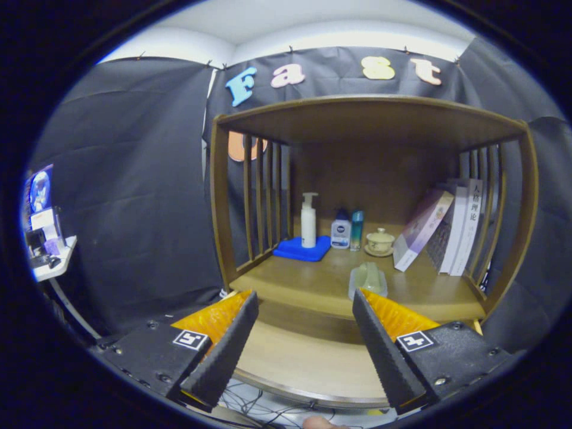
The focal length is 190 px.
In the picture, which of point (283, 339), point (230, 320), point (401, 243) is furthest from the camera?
point (401, 243)

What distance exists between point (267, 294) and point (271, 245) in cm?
20.8

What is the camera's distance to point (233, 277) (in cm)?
40.6

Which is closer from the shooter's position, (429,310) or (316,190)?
(429,310)

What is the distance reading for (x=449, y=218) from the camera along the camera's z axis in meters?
0.318

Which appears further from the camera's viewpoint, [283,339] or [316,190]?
[316,190]

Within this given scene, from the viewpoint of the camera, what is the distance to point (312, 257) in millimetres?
501

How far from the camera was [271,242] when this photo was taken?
55.2 centimetres

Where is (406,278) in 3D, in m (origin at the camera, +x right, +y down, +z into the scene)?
(0.274, 0.171, 0.355)

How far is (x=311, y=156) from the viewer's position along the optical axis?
0.576 meters

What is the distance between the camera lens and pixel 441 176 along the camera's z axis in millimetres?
407

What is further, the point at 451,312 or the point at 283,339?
the point at 283,339

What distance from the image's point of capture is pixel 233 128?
1.203ft

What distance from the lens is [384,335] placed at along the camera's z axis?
0.232 ft

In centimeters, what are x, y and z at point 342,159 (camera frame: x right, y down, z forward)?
(16.5, -19.1, 53.6)

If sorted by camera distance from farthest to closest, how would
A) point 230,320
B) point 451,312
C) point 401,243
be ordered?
point 401,243
point 451,312
point 230,320

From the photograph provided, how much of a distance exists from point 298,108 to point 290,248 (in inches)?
16.44

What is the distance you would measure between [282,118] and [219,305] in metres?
0.352

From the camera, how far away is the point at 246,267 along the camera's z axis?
0.446m

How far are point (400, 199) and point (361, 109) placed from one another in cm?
35.0

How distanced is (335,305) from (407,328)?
0.270 m

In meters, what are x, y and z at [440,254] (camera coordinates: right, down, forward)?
(0.376, 0.115, 0.347)

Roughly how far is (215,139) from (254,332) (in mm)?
481
